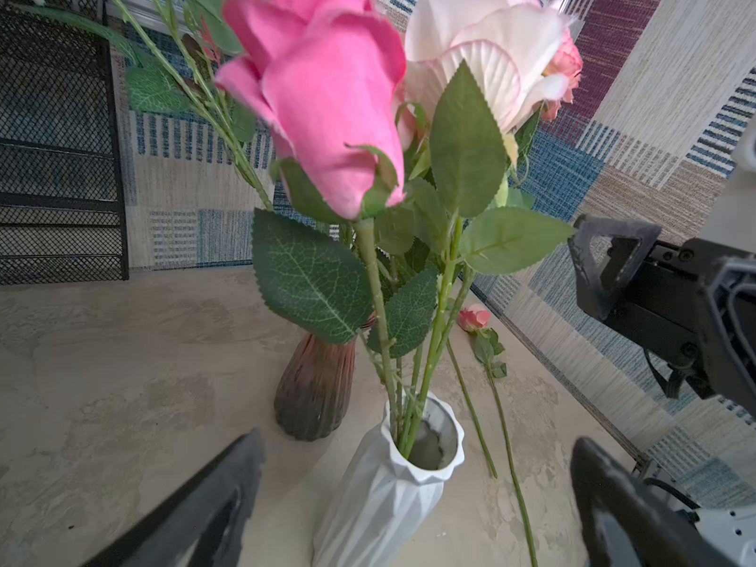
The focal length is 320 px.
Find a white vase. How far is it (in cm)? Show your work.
Pixel: (388, 493)
Opposite edges: (348, 465), (428, 515)
Span in pixels = √((428 − 348)² + (515 − 465)²) = 94 px
Actual span ≈ 7.5 cm
Depth = focal length × actual span / span in pixels = 320 × 7.5 / 94 = 25.5 cm
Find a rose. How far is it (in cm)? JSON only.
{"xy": [319, 72], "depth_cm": 7.5}
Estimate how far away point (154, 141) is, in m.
0.49
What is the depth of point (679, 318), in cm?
18.8
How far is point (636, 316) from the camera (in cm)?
20.1
